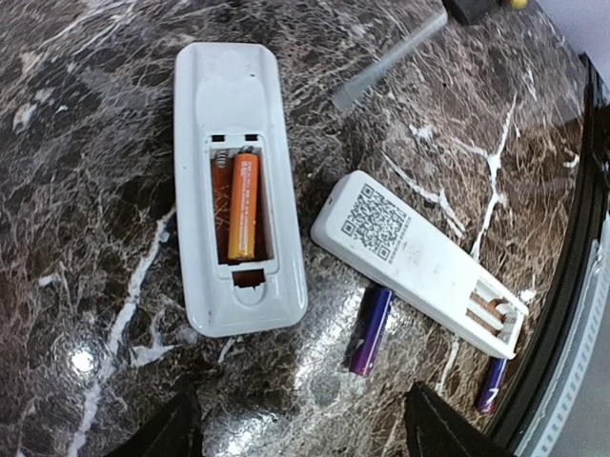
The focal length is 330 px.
To get the orange battery located at 242,221 sliding toward the purple battery located at 365,356, which side of it do I hit, right or left, camera view?
left

Suppose the image is mirrored top-to-bottom; is the purple battery located at 365,356 then positioned higher in it than the orange battery located at 242,221?
yes

Passing an item from the spot of the orange battery located at 242,221 to the spot of the purple battery located at 365,356, which image direction does it move: left or right?
right

